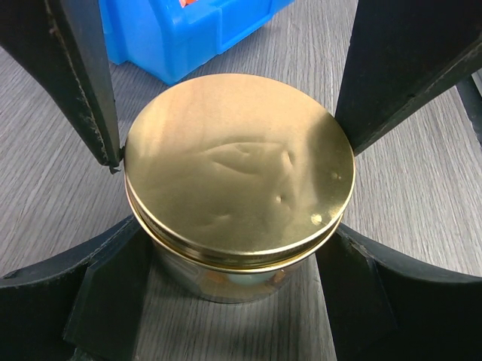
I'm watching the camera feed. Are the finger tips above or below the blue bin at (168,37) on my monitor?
below
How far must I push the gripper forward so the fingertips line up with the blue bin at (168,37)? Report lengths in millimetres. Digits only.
82
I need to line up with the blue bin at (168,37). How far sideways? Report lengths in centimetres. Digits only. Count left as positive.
3.6
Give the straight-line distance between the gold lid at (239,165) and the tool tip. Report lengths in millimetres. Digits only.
56
